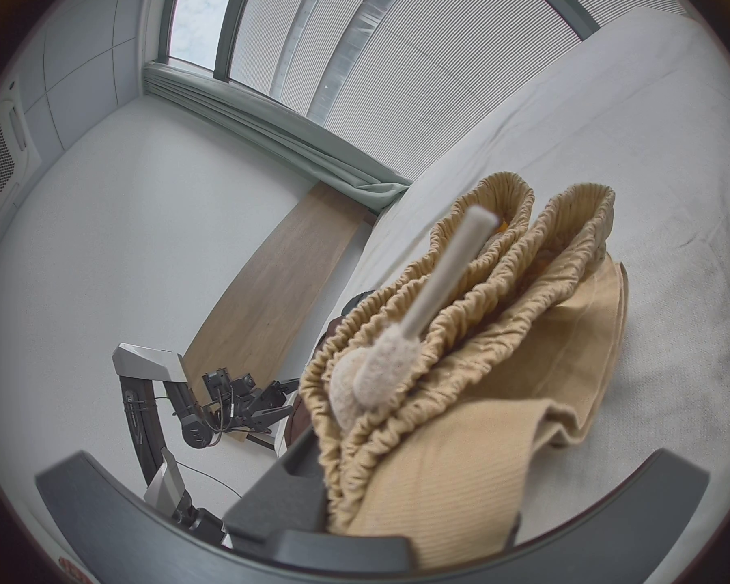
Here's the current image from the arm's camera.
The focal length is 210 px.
The distance from the camera to pixel (x=404, y=129) comes out to 94.0 centimeters.
The distance from the camera to pixel (x=347, y=100) is 89.1 centimeters.
Pixel (x=229, y=145) sits 110.9 centimeters from the camera.
Straight-line distance, pixel (x=212, y=260) to pixel (x=290, y=212): 50.3 centimeters.
As for pixel (x=290, y=212) and pixel (x=212, y=260), the farther away is pixel (x=290, y=212).
Pixel (x=284, y=322) is at a depth of 93.3 centimeters.
